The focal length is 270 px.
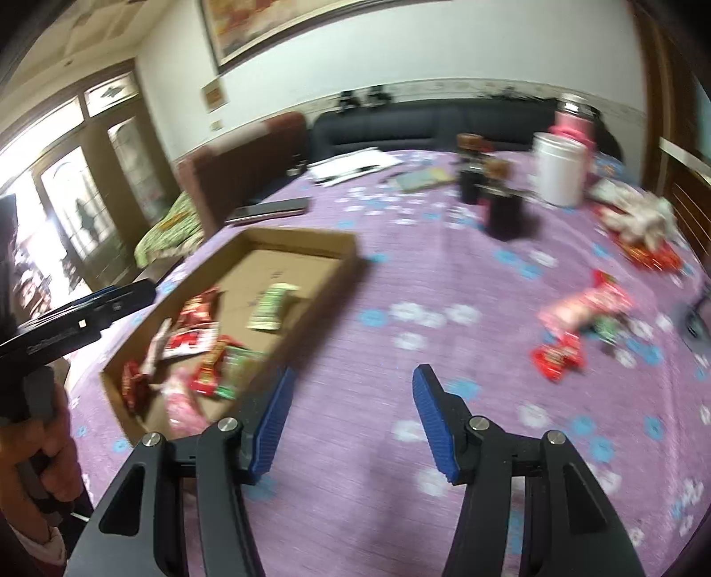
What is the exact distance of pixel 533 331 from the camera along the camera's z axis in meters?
0.20

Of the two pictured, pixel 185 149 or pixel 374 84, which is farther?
pixel 185 149

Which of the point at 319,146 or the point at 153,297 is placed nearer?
the point at 153,297

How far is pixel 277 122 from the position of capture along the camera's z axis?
4.744ft

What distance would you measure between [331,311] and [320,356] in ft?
0.18

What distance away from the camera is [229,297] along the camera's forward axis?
31.7cm

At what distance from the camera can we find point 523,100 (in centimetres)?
94.2

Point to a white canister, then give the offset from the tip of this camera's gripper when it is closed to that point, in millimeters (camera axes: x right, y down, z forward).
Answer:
[560, 171], offset (309, -227, 159)

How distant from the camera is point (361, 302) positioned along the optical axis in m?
0.27

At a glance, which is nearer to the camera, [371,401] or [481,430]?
[481,430]

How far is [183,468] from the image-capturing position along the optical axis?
5.7 cm

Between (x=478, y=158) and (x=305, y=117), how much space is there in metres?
1.77

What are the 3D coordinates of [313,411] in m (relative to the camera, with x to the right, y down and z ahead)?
(-0.030, 0.084, 0.191)

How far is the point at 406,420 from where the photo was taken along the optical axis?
0.564 feet

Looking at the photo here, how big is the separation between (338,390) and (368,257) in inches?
6.66

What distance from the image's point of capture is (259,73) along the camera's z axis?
1472 millimetres

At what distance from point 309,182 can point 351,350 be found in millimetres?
500

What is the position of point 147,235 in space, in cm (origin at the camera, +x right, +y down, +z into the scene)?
(-191.2, -58.2, 195.2)

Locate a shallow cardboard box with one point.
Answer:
(311,284)
